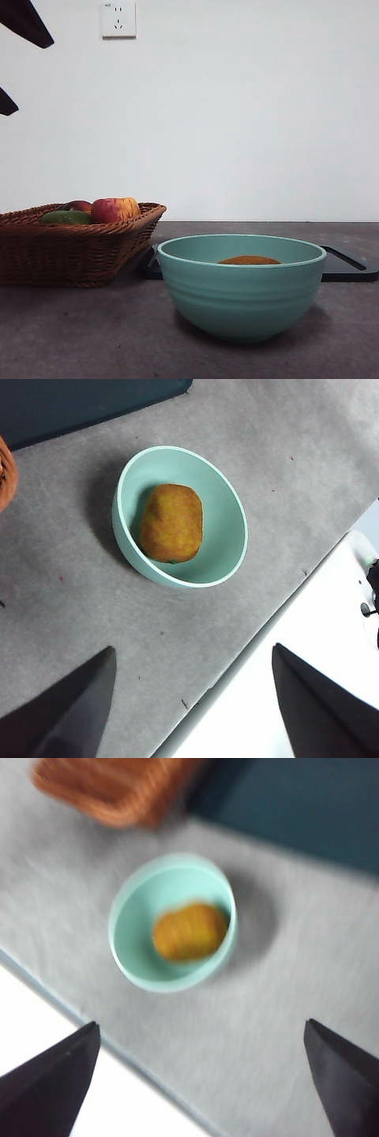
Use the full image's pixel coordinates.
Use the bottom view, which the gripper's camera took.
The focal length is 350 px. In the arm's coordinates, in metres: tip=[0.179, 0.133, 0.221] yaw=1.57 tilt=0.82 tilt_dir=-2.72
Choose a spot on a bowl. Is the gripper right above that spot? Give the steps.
Bowl: at (134, 932)
Spot straight below the gripper: (297, 1062)
Error right in the picture ≈ -0.133 m
Error up in the picture ≈ 0.115 m
Picture right, in the arm's axes = (cos(yaw), sin(yaw)) = (cos(1.57), sin(1.57)) = (0.001, 1.000)
Picture up, in the arm's axes = (-sin(yaw), cos(yaw)) = (-1.000, 0.001)
Move = error right × picture right + error up × picture up = -0.133 × (0.001, 1.000) + 0.115 × (-1.000, 0.001) = (-0.115, -0.133) m
New position = tip + move = (0.179, 0.133) + (-0.115, -0.133) = (0.064, 0.000) m
Distance to move = √((-0.115)² + (-0.133)²) = 0.176 m
Lined up (within 0.02 m)? 0.176 ≥ 0.02, so no
